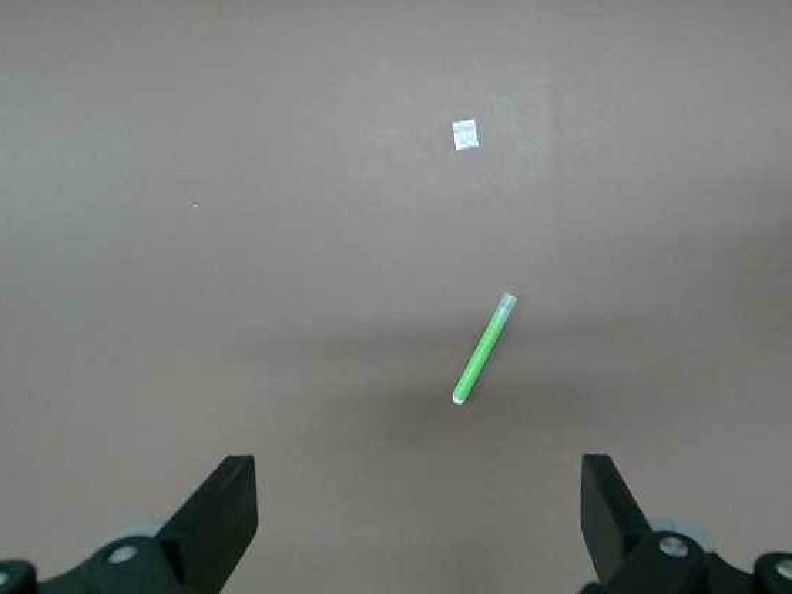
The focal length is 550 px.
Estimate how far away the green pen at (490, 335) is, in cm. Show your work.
True size: about 13.3 cm
Opposite edges: (456, 403), (512, 294)
Size in pixels = sqrt((512 - 456)^2 + (403 - 294)^2) = 123 px
Distance from the camera = focal length * true size / size in pixels = 550 * 13.3 / 123 = 59.5 cm
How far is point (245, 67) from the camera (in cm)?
58.5
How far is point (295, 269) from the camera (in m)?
0.602
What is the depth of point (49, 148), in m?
0.601
